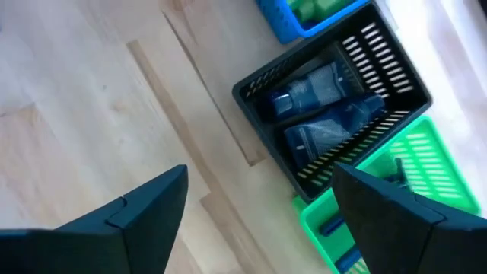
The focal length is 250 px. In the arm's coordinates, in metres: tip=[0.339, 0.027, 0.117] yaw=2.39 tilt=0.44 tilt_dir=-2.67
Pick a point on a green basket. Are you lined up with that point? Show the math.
Green basket: at (369, 215)
Going straight down, the gripper lands at: (232, 162)
Gap right in the picture ~ 0.027 m
Gap up in the picture ~ -0.009 m
Picture right, in the arm's axes = (cos(yaw), sin(yaw)) = (cos(2.39), sin(2.39)) = (-0.731, 0.683)
Picture up, in the arm's axes = (-sin(yaw), cos(yaw)) = (-0.683, -0.731)
Move = gap right * picture right + gap up * picture up = 0.027 * (-0.731, 0.683) + (-0.009) * (-0.683, -0.731) = (-0.014, 0.025) m
Goal = tip + move = (0.339, 0.027) + (-0.014, 0.025) = (0.325, 0.052) m
Length of the move = sqrt((-0.014)**2 + 0.025**2) = 0.029 m
Lined up (within 0.02 m)? 0.029 >= 0.02, so no
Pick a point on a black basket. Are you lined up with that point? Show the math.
Black basket: at (327, 114)
Going straight down, the gripper lands at: (232, 162)
Gap right in the picture ~ 0.091 m
Gap up in the picture ~ 0.046 m
Picture right, in the arm's axes = (cos(yaw), sin(yaw)) = (cos(2.39), sin(2.39)) = (-0.731, 0.683)
Picture up, in the arm's axes = (-sin(yaw), cos(yaw)) = (-0.683, -0.731)
Move = gap right * picture right + gap up * picture up = 0.091 * (-0.731, 0.683) + 0.046 * (-0.683, -0.731) = (-0.098, 0.029) m
Goal = tip + move = (0.339, 0.027) + (-0.098, 0.029) = (0.241, 0.056) m
Length of the move = sqrt((-0.098)**2 + 0.029**2) = 0.102 m
Lined up (within 0.02 m)? 0.102 >= 0.02, so no
